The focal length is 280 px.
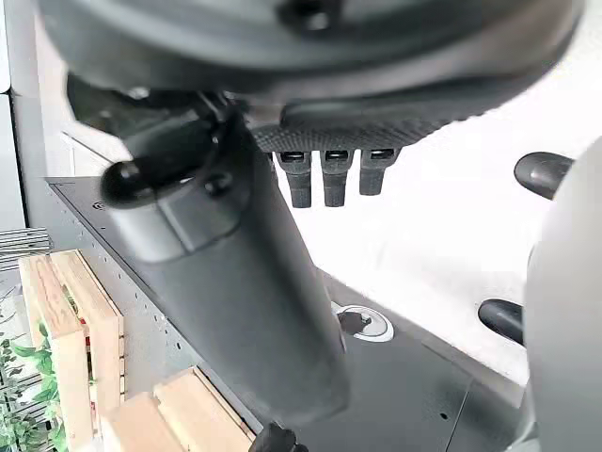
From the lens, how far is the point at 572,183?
0.384 feet

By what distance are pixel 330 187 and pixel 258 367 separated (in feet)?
0.35

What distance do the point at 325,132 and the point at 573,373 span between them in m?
0.11

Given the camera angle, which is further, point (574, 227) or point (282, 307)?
point (574, 227)

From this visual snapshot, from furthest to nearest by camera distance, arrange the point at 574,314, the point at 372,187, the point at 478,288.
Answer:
the point at 478,288
the point at 372,187
the point at 574,314

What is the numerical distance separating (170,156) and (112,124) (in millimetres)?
11

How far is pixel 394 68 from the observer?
5.2cm

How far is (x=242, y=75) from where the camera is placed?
0.172 feet

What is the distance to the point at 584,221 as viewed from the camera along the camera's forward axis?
9.8 cm

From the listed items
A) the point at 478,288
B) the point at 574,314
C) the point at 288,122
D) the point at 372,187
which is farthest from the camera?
the point at 478,288

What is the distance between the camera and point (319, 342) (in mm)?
75

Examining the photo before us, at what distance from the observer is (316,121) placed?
2.64 inches

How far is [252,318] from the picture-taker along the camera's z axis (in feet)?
0.20

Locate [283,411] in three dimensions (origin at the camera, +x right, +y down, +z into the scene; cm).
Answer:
(-0.4, 4.9, 7.9)

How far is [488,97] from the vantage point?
6.1 centimetres

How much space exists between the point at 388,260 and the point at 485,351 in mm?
262

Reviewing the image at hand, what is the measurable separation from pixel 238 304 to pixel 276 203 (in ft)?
0.07

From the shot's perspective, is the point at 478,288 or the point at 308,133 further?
the point at 478,288

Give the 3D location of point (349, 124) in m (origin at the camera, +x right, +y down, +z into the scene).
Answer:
(0.012, -0.027, 0.070)

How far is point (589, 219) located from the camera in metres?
0.10

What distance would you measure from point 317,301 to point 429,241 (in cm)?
61.2

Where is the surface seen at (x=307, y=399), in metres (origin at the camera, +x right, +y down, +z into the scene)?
(0.002, 0.045, 0.077)

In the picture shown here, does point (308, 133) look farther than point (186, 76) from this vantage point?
Yes
